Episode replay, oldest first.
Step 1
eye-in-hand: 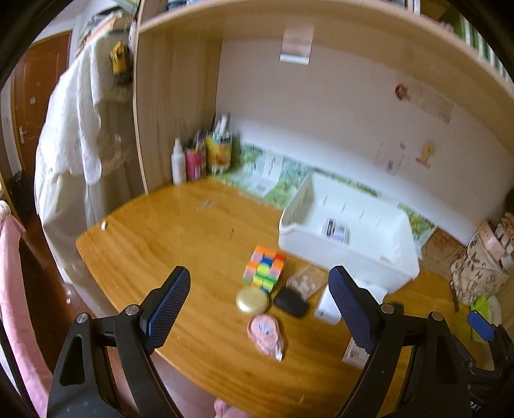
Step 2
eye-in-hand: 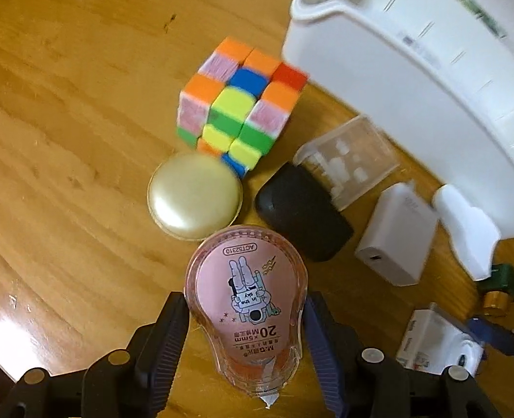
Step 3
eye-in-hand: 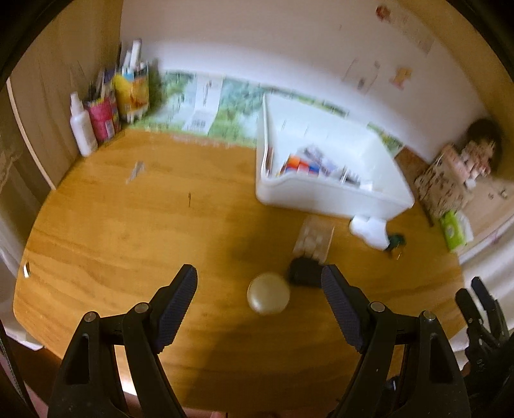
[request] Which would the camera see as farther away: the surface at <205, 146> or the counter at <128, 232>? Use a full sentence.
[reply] Between the surface at <205, 146> and the counter at <128, 232>, the greater distance from the camera belongs to the surface at <205, 146>.
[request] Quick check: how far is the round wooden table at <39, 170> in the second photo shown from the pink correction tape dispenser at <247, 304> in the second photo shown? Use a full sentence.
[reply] From the round wooden table at <39, 170> in the second photo shown to the pink correction tape dispenser at <247, 304> in the second photo shown it is 6.4 inches.
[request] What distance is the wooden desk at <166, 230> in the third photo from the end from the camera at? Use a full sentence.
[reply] Looking through the camera, the wooden desk at <166, 230> in the third photo from the end is about 16.5 inches away.
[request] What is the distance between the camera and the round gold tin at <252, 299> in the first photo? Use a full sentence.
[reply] The round gold tin at <252, 299> in the first photo lies at roughly 12.0 inches from the camera.
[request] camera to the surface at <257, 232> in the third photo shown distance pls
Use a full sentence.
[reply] The depth of the surface at <257, 232> in the third photo shown is 11.3 inches.
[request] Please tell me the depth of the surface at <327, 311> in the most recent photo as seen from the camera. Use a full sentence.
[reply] The range from the camera to the surface at <327, 311> in the most recent photo is 9.7 inches.
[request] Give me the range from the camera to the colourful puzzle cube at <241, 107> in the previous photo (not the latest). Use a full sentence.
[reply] The distance from the camera to the colourful puzzle cube at <241, 107> in the previous photo (not the latest) is 5.7 inches.
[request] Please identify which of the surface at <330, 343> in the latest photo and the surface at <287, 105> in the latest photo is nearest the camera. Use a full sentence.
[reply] Between the surface at <330, 343> in the latest photo and the surface at <287, 105> in the latest photo, the one more in the foreground is the surface at <330, 343> in the latest photo.
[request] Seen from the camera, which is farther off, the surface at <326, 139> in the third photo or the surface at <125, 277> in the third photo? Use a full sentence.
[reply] Of the surface at <326, 139> in the third photo and the surface at <125, 277> in the third photo, the one farther from the camera is the surface at <326, 139> in the third photo.
